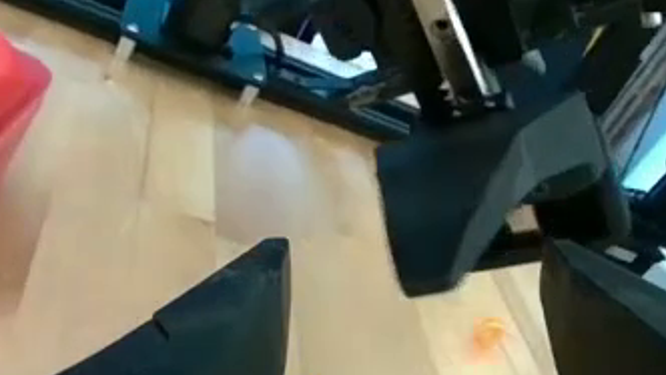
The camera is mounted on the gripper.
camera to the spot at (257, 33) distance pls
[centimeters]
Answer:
63.4
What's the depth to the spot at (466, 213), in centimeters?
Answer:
15.1
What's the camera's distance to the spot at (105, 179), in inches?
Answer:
15.5
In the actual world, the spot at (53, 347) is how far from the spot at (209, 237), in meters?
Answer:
0.127
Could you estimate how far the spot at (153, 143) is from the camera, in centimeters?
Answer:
44.9
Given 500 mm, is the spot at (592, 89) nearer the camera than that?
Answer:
No
